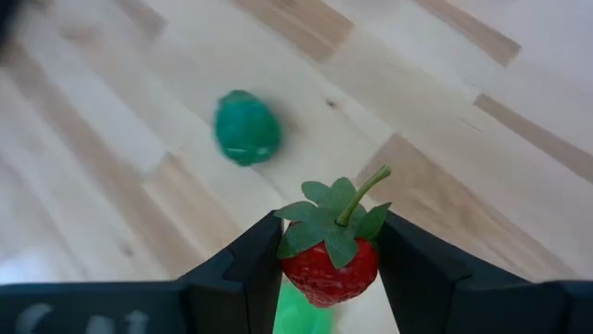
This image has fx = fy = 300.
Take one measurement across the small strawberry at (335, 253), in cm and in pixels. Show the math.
Actual span: about 3.8 cm
Edges: (332, 183), (338, 302)
Span in the image = sqrt((338 - 332)^2 + (302 - 183)^2) = 119 px
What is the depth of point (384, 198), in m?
0.21
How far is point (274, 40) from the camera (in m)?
0.24
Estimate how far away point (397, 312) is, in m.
0.08
